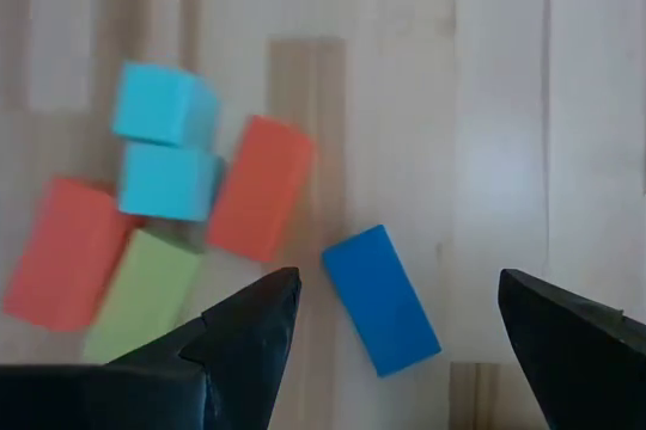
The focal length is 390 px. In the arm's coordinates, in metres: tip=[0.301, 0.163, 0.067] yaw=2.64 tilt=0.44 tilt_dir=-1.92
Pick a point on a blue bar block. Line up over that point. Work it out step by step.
Blue bar block: at (361, 262)
Going straight down, the gripper lands at: (397, 270)
Offset right in the image ≈ -0.015 m
Offset up in the image ≈ 0.003 m
Image right, in the arm's axes = (cos(yaw), sin(yaw)) = (cos(2.64), sin(2.64)) = (-0.877, 0.481)
Image up, in the arm's axes = (-sin(yaw), cos(yaw)) = (-0.481, -0.877)
Move = offset right · image right + offset up · image up = -0.015 · (-0.877, 0.481) + 0.003 · (-0.481, -0.877) = (0.012, -0.010) m
New position = tip + move = (0.301, 0.163) + (0.012, -0.010) = (0.313, 0.153) m
Distance to move = √(0.012² + (-0.010)²) = 0.016 m
Lined up before the move (within 0.02 m)? 0.016 < 0.02, so yes
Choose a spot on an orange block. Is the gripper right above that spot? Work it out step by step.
Orange block: at (83, 228)
Going straight down, the gripper lands at: (397, 270)
Offset right in the image ≈ -0.127 m
Offset up in the image ≈ 0.017 m
Image right, in the arm's axes = (cos(yaw), sin(yaw)) = (cos(2.64), sin(2.64)) = (-0.877, 0.481)
Image up, in the arm's axes = (-sin(yaw), cos(yaw)) = (-0.481, -0.877)
Move = offset right · image right + offset up · image up = -0.127 · (-0.877, 0.481) + 0.017 · (-0.481, -0.877) = (0.103, -0.076) m
New position = tip + move = (0.301, 0.163) + (0.103, -0.076) = (0.404, 0.087) m
Distance to move = √(0.103² + (-0.076)²) = 0.128 m
Lined up (within 0.02 m)? 0.128 ≥ 0.02, so no
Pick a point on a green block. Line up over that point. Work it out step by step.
Green block: at (157, 272)
Going straight down, the gripper lands at: (397, 270)
Offset right in the image ≈ -0.104 m
Offset up in the image ≈ -0.001 m
Image right, in the arm's axes = (cos(yaw), sin(yaw)) = (cos(2.64), sin(2.64)) = (-0.877, 0.481)
Image up, in the arm's axes = (-sin(yaw), cos(yaw)) = (-0.481, -0.877)
Move = offset right · image right + offset up · image up = -0.104 · (-0.877, 0.481) + (-0.001) · (-0.481, -0.877) = (0.092, -0.049) m
New position = tip + move = (0.301, 0.163) + (0.092, -0.049) = (0.393, 0.114) m
Distance to move = √(0.092² + (-0.049)²) = 0.104 m
Lined up before the move (within 0.02 m)? 0.104 ≥ 0.02, so no
